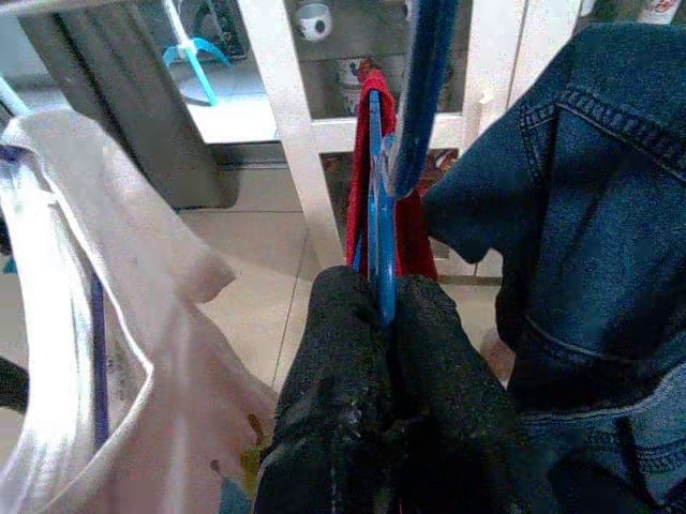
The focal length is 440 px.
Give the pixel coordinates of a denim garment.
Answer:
[600, 214]

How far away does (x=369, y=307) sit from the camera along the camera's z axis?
0.076 m

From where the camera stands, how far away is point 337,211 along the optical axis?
2.976 feet

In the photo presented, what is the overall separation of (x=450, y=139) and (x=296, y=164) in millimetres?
269

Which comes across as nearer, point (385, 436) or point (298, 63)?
point (385, 436)

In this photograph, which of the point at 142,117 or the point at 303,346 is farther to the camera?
the point at 142,117

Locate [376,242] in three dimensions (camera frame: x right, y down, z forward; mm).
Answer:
(8, -2, 94)

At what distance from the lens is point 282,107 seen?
0.665 m

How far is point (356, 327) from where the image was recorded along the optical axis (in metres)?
0.070

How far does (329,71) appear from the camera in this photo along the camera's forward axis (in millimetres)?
738

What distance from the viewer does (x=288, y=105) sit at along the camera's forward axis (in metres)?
0.660

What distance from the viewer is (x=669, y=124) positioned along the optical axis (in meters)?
0.196

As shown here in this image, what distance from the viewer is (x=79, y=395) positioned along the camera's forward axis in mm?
200

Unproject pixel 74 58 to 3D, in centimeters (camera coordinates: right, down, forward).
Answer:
(-55.8, -40.0, 89.5)

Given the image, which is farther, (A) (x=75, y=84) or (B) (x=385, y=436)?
(A) (x=75, y=84)

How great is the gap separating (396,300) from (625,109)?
0.197 m

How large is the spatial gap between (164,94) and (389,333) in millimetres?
1016

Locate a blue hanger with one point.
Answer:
[375,193]

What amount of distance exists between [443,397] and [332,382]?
0.62 inches
